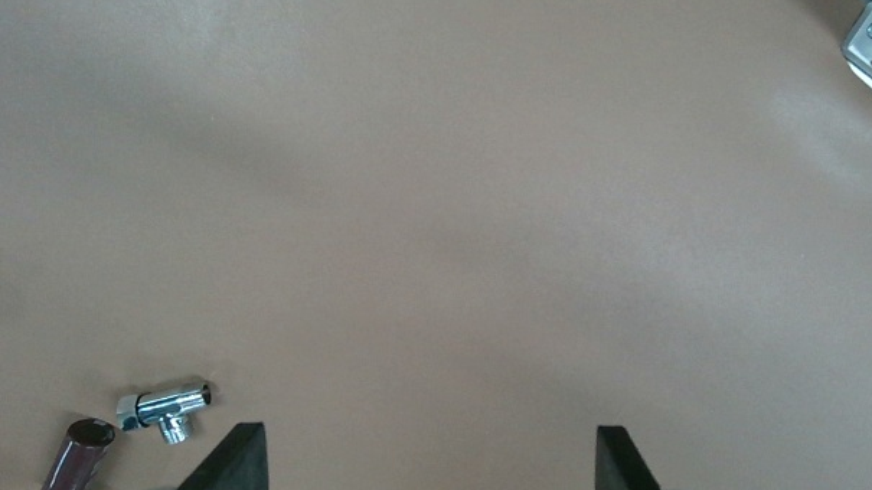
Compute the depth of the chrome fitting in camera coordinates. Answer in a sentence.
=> From where the picture was taken, the chrome fitting is about 38.5 cm away.
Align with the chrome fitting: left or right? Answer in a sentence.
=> The chrome fitting is positioned to the gripper's left.
